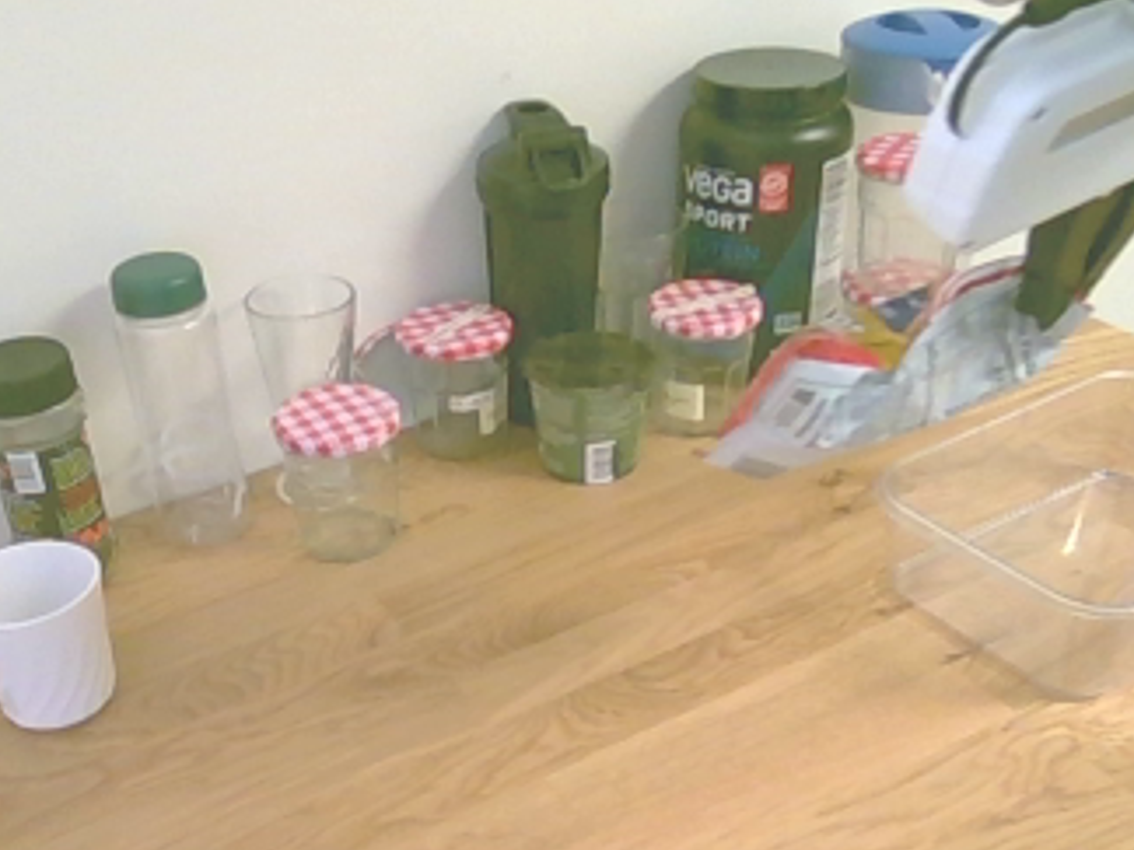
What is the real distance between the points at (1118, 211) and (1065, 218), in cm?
1.9
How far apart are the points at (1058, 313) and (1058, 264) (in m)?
0.027
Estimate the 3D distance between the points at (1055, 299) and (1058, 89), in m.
0.165
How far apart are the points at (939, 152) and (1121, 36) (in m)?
0.065
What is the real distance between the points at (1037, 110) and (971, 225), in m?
0.049
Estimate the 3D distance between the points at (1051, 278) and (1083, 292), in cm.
1.7
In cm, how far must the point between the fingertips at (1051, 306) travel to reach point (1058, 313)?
1.8
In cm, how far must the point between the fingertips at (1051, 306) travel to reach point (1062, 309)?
1.8
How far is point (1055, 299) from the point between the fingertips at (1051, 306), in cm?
2.1
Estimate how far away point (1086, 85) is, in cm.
45.6
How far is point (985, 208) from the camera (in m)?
0.488
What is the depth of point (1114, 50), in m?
0.454
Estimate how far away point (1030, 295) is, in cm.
61.5
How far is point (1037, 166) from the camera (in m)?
0.482
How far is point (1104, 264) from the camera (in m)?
0.585
